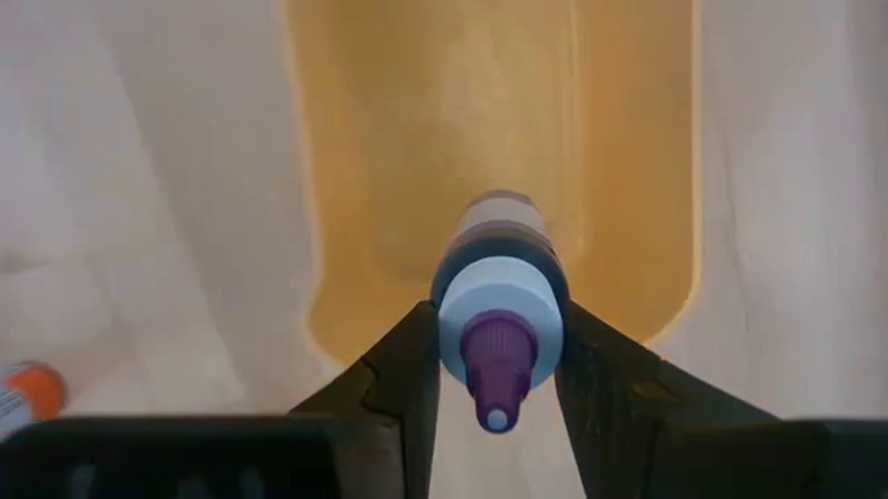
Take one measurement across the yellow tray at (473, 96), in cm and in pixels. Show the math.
True span ≈ 16.5 cm
Edges: (311, 181), (695, 175)
Span in pixels = √((695 - 311)² + (181 - 175)²) = 384 px
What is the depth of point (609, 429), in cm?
6.9
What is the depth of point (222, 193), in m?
0.225
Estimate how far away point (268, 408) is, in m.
0.250
